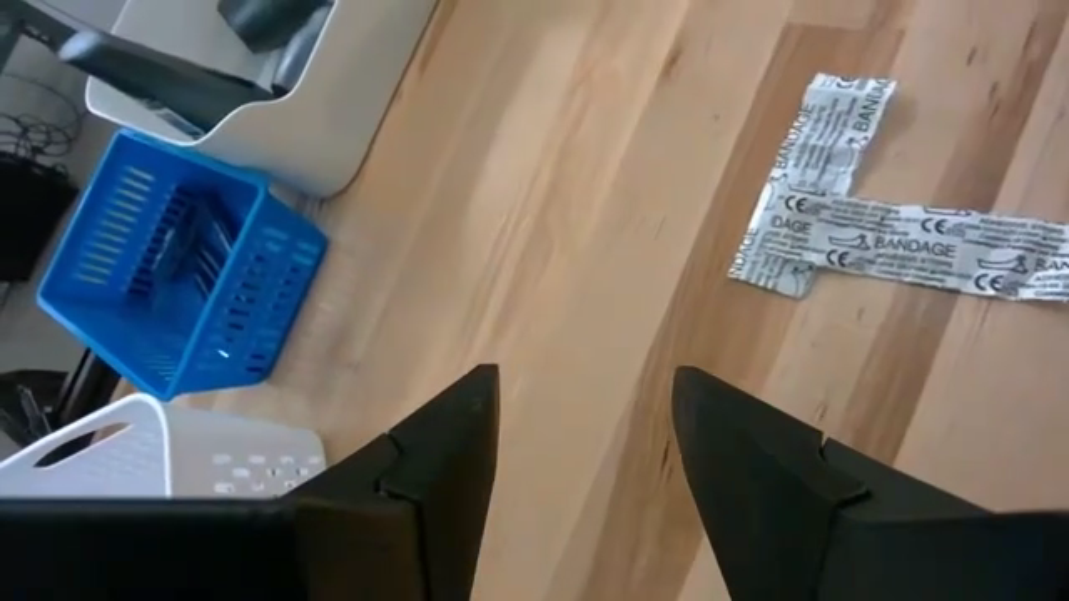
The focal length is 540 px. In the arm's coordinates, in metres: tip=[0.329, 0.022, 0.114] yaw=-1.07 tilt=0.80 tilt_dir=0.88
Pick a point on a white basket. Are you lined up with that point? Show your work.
White basket: at (184, 451)
Where the gripper would land if lowered straight down: (667, 455)
Gap right in the picture ≈ -0.159 m
Gap up in the picture ≈ 0.001 m
Picture right, in the arm's axes = (cos(yaw), sin(yaw)) = (cos(-1.07), sin(-1.07)) = (0.480, -0.877)
Picture up, in the arm's axes = (-sin(yaw), cos(yaw)) = (0.877, 0.480)
Move = gap right · picture right + gap up · picture up = -0.159 · (0.480, -0.877) + 0.001 · (0.877, 0.480) = (-0.075, 0.140) m
New position = tip + move = (0.329, 0.022) + (-0.075, 0.140) = (0.254, 0.162) m
Distance to move = √((-0.075)² + 0.140²) = 0.159 m
Lined up (within 0.02 m)? 0.159 ≥ 0.02, so no
